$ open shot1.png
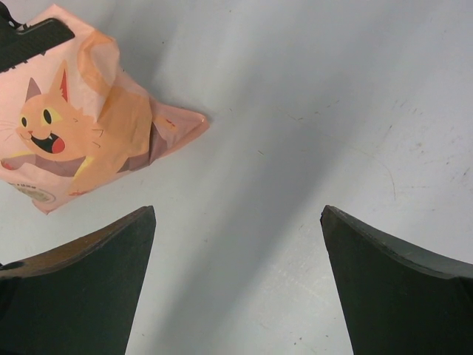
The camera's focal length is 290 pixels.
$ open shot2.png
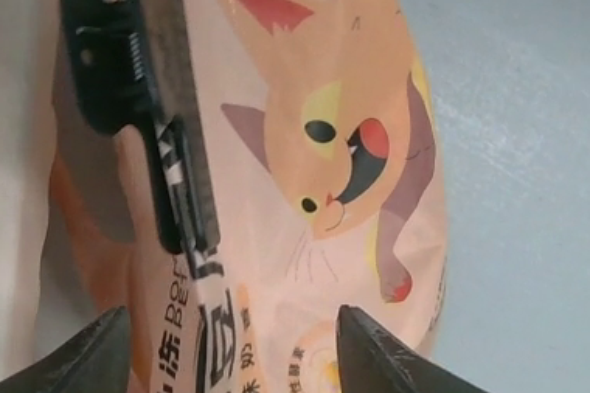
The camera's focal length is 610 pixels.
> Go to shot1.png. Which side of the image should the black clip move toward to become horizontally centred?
Right.
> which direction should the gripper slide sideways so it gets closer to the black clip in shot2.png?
Left.
